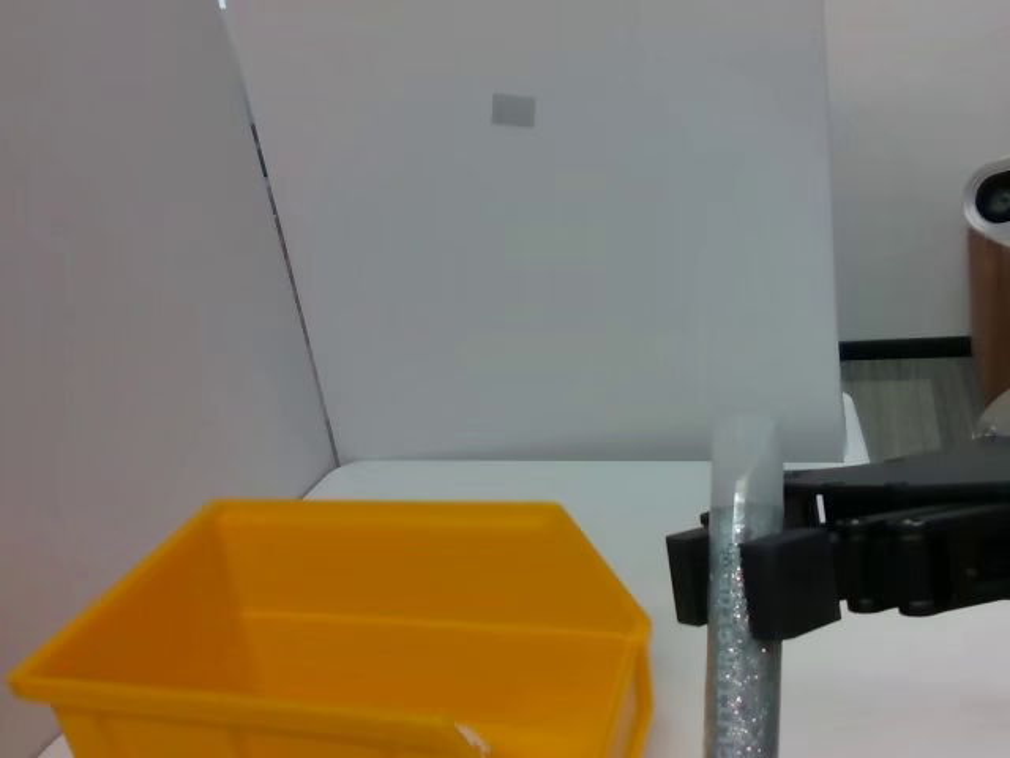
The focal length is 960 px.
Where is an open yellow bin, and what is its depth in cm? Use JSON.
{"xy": [314, 634], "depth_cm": 47.5}
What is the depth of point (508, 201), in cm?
67.8
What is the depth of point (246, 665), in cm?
48.2
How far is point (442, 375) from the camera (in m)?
0.748
